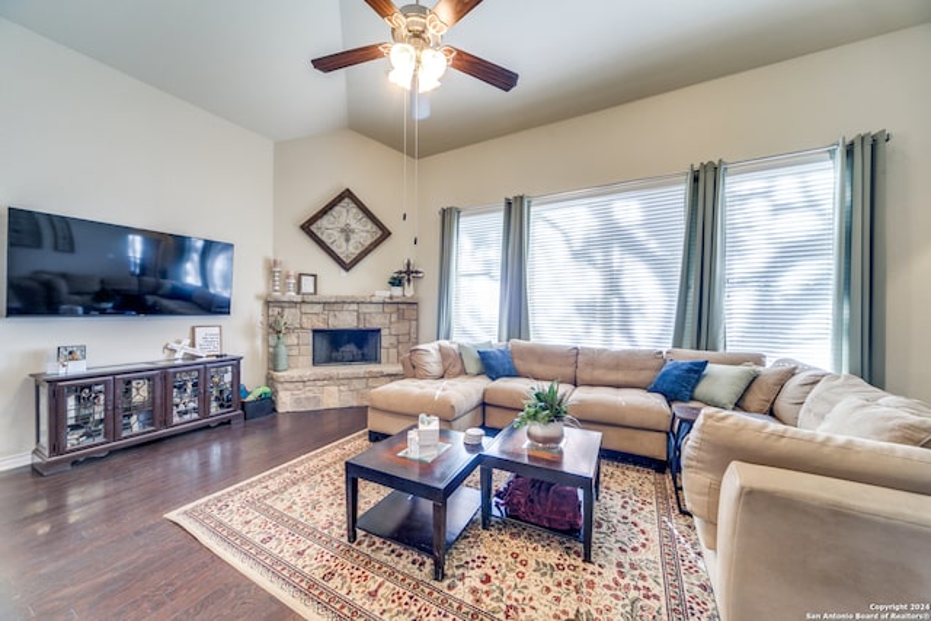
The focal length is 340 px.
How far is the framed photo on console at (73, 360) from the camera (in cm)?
262.7
